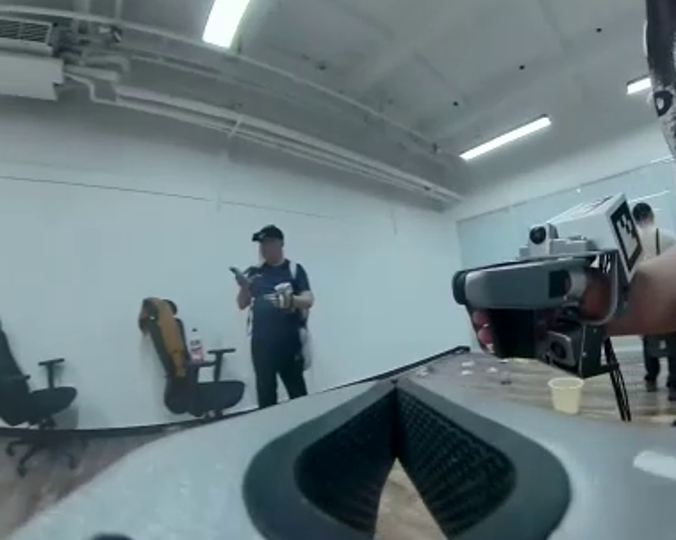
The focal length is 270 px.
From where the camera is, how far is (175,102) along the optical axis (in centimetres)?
209.8

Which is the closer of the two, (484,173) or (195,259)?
(195,259)

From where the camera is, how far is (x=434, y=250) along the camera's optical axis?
4.716 meters

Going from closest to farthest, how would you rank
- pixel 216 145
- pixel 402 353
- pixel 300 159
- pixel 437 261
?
1. pixel 216 145
2. pixel 300 159
3. pixel 402 353
4. pixel 437 261

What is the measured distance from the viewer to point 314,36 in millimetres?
2468

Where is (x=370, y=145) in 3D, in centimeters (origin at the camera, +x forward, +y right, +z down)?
(368.5, 43.1, -183.0)

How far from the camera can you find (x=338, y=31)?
2408 millimetres

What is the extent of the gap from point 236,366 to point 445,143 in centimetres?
462.0

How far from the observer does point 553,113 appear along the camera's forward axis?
280.9 cm

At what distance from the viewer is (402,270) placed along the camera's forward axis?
4.172 metres

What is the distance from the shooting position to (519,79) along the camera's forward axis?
8.983 feet

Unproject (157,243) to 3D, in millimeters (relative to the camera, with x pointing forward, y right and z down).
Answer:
(2389, -1708, -230)

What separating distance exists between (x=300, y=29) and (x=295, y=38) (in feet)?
0.426

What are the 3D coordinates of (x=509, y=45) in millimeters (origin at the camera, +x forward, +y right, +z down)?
(2276, 2021, -2827)

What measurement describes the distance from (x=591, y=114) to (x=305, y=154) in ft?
13.270

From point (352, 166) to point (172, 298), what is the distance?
9.180 ft

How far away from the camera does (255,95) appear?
2.814 metres

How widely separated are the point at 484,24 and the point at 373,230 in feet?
10.172

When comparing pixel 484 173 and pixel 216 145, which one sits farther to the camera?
pixel 484 173

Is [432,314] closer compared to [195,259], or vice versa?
[195,259]

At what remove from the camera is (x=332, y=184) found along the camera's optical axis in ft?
11.839

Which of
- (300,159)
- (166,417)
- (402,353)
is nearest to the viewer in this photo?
(166,417)

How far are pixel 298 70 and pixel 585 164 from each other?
4099 millimetres
